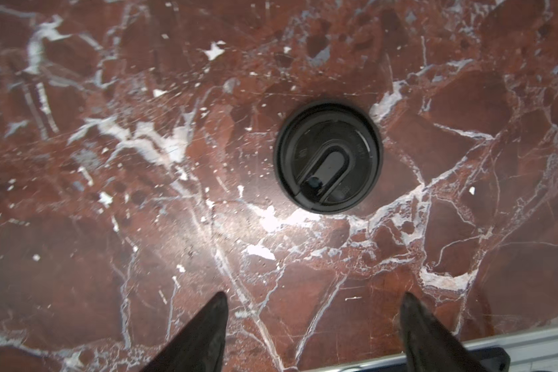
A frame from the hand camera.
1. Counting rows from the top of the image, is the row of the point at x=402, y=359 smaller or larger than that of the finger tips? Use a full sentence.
The row number is larger for the point at x=402, y=359.
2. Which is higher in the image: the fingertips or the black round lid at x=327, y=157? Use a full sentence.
In the image, the black round lid at x=327, y=157 appears higher than the fingertips.
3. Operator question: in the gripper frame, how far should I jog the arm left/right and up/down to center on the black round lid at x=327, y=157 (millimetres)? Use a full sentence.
The in-plane displacement from the gripper axis to the black round lid at x=327, y=157 amounts to 10 millimetres to the right and 21 millimetres up.
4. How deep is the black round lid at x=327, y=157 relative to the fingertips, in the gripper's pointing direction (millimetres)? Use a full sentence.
For the fingertips to be even with the black round lid at x=327, y=157, the arm must advance 96 millimetres.
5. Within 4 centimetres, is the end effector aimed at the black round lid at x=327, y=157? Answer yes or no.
yes
